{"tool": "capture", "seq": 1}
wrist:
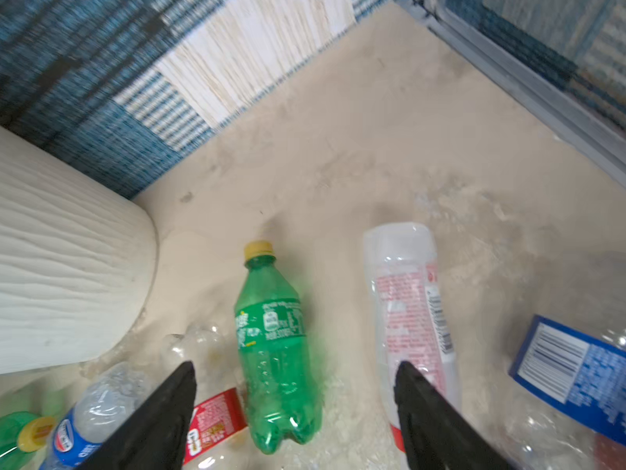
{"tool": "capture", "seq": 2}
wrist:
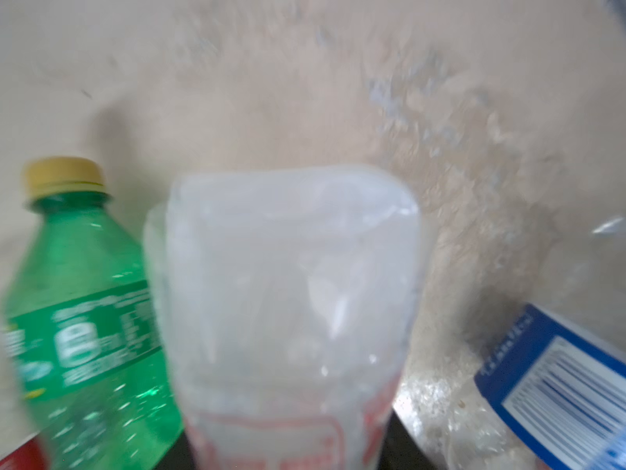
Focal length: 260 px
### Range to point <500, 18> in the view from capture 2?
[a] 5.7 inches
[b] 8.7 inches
[a]

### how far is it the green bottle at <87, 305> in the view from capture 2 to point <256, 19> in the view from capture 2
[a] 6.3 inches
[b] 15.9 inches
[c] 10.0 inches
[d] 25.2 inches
[a]

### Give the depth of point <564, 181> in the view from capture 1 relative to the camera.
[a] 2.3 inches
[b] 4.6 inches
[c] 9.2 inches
[c]

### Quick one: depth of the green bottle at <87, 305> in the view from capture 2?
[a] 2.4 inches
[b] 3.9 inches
[b]

